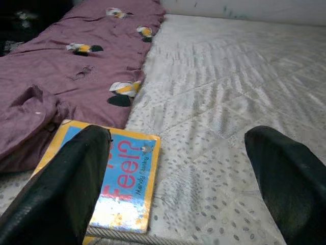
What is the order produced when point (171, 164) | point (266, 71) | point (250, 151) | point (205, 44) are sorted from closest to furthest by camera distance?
1. point (250, 151)
2. point (171, 164)
3. point (266, 71)
4. point (205, 44)

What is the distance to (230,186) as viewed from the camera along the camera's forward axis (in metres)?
0.342

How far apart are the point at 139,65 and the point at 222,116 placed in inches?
12.18

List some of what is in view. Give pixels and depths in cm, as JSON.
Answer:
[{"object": "mauve blanket", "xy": [56, 76], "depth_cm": 57.4}, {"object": "mattress", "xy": [239, 97], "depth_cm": 56.2}]

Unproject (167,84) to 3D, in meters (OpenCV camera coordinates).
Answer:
(0.014, -0.105, 0.604)

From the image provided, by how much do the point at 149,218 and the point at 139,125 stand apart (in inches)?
8.17

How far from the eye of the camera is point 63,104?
39.9 cm

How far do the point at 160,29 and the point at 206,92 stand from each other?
0.596 metres

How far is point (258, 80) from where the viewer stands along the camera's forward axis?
0.648m

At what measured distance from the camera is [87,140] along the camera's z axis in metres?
0.077

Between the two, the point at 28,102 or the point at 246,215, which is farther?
the point at 28,102

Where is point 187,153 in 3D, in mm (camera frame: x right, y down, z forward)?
(47, 62, 395)

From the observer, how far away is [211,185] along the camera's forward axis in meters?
0.342

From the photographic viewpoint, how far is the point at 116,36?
85.2cm

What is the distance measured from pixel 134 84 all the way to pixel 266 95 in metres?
0.366

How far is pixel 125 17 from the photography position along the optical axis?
3.503ft

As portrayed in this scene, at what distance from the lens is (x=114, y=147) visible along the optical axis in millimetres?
361

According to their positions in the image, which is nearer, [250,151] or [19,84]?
[250,151]
